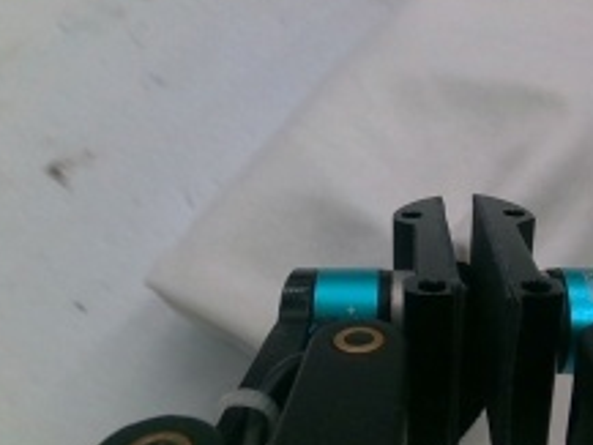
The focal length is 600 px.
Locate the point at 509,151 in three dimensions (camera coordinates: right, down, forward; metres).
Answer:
(0.064, -0.022, 0.171)

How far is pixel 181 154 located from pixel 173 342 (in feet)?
0.188

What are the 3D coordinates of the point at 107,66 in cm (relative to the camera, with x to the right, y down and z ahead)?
(-5.8, -4.9, 20.1)

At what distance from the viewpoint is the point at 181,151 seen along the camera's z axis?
182 millimetres

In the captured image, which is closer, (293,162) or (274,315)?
(274,315)

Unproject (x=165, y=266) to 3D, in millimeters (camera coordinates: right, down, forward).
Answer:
(-33, 12, 163)

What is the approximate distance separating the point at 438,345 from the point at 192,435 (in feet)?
0.119

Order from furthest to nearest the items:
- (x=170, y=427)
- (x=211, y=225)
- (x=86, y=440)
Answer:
(x=211, y=225) → (x=86, y=440) → (x=170, y=427)

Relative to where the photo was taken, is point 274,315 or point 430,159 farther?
point 430,159

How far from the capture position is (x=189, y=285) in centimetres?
15.9

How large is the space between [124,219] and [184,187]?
0.059 feet

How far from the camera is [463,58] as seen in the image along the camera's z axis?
190 millimetres

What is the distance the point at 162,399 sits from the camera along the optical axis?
0.476 feet

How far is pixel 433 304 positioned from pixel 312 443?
31mm

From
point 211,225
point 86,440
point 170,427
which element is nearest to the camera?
point 170,427

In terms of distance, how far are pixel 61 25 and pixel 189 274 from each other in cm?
10.5

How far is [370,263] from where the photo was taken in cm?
15.8

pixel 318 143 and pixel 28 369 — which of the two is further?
pixel 318 143

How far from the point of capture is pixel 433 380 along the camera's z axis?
0.272ft

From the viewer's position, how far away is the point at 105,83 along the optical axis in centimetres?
19.8

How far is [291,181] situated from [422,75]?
0.185 ft

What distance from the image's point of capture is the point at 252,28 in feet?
0.676

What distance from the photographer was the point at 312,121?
0.600 ft
